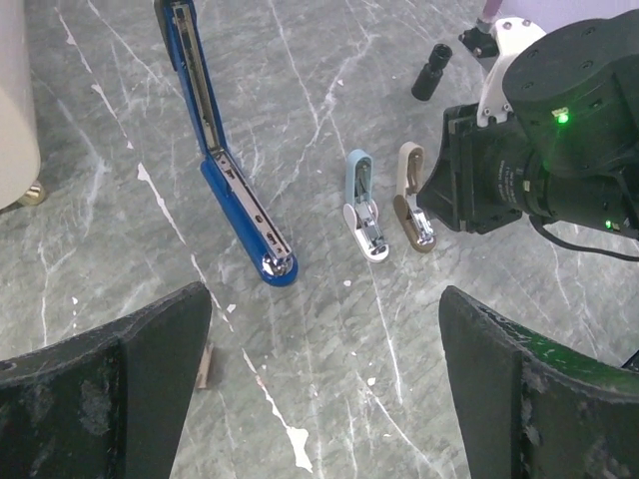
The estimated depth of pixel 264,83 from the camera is 51.8 cm.
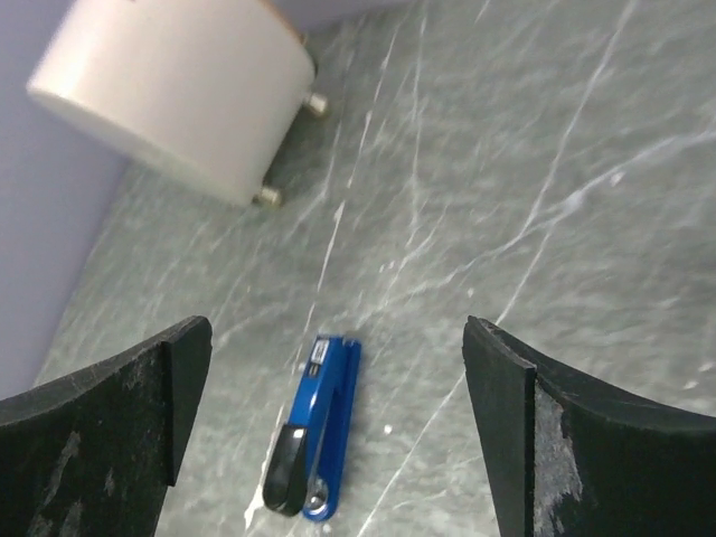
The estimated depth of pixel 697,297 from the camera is 31.7 cm.
